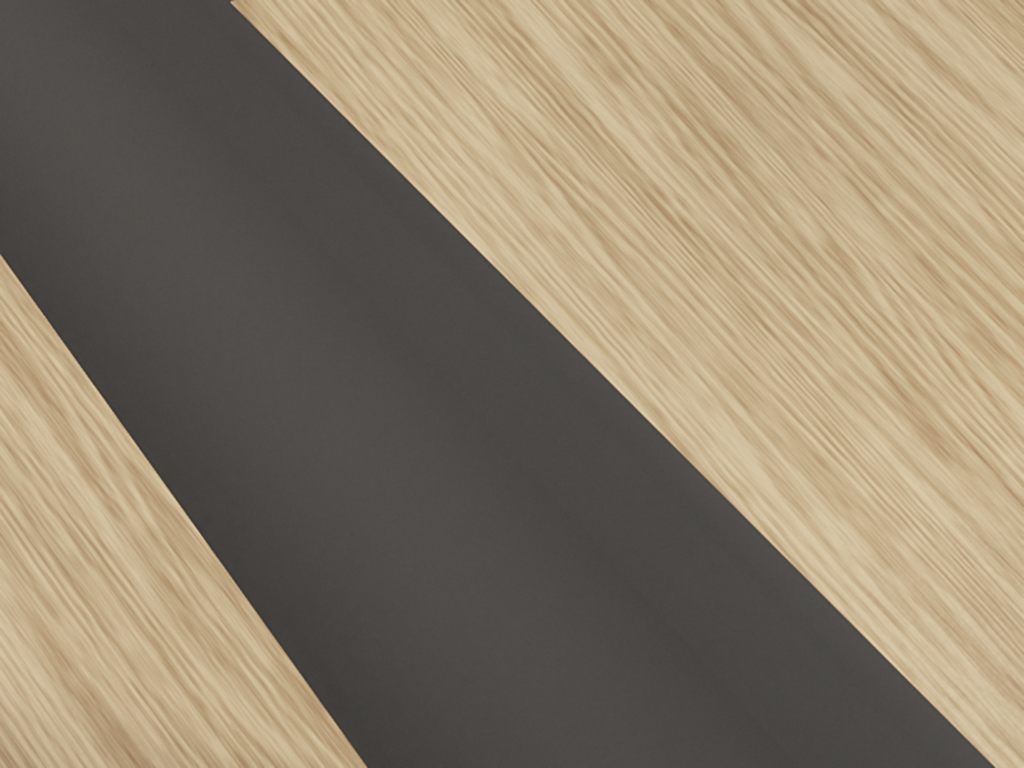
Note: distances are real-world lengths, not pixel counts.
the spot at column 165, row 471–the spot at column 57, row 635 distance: 318 millimeters
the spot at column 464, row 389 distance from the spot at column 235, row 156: 51 millimeters
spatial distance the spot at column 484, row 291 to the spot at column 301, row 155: 33 millimeters
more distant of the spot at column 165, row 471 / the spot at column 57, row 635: The spot at column 57, row 635
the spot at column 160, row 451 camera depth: 225 millimeters
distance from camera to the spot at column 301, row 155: 230 millimeters
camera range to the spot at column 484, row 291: 217 millimeters
